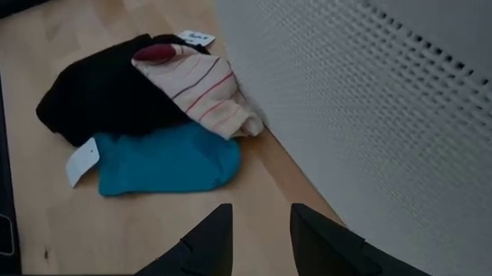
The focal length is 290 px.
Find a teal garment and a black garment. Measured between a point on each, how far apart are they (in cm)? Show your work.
Teal garment: pixel (178, 161), depth ≈ 30.6 cm
Black garment: pixel (101, 98), depth ≈ 31.3 cm
Difference across the image ≈ 10.8 cm
Depth difference = 31.3 − 30.6 = 0.7 cm
Straight-line distance = √(difference across the image² + depth difference²) = √(10.8² + 0.7²) = 10.8 cm
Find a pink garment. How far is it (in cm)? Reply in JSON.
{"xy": [191, 75], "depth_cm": 31.7}
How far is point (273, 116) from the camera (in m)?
0.281
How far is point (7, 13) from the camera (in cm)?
49.4
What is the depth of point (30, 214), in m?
0.302
